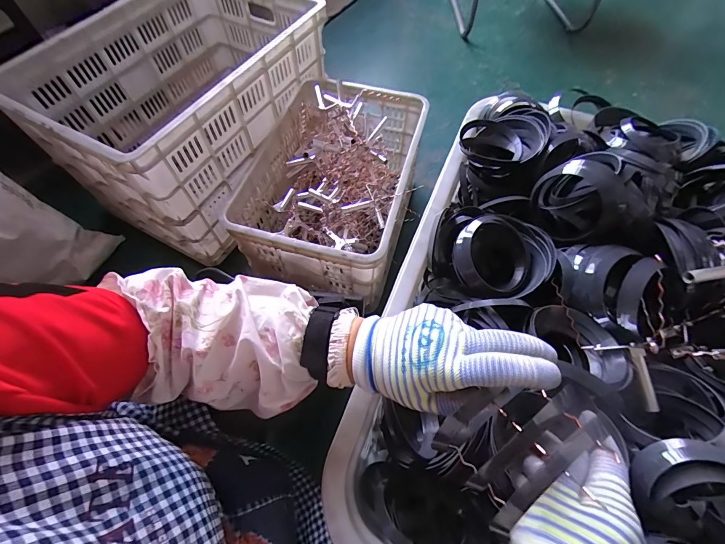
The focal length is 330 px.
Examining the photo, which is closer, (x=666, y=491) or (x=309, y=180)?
(x=666, y=491)

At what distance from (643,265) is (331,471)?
1.537ft

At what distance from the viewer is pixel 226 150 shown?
0.774m

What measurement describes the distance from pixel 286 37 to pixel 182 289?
0.738m

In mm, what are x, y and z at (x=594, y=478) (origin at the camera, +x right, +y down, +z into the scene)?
(168, 150, 242)

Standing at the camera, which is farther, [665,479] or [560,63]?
[560,63]

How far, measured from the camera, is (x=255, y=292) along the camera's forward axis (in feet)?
1.120

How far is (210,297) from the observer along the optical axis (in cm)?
31.9

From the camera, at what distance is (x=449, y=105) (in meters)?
1.316

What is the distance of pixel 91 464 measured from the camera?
204 mm

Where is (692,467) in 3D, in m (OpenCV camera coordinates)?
(0.326, 0.193, 0.331)

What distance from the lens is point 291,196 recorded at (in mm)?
812

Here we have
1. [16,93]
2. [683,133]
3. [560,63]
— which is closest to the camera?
[683,133]

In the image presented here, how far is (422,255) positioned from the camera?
0.498 meters

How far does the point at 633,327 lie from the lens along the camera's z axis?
43.9 cm

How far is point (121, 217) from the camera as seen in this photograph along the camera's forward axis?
956mm

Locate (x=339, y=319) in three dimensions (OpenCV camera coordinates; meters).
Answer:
(-0.022, 0.046, 0.322)

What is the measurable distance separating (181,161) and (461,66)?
125.2 centimetres

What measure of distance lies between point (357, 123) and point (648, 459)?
788 millimetres

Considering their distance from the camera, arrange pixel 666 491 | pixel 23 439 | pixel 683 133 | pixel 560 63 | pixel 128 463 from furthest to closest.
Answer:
pixel 560 63 > pixel 683 133 > pixel 666 491 > pixel 128 463 > pixel 23 439

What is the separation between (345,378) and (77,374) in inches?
7.76

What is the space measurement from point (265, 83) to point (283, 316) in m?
0.703

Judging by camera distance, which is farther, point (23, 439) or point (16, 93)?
point (16, 93)
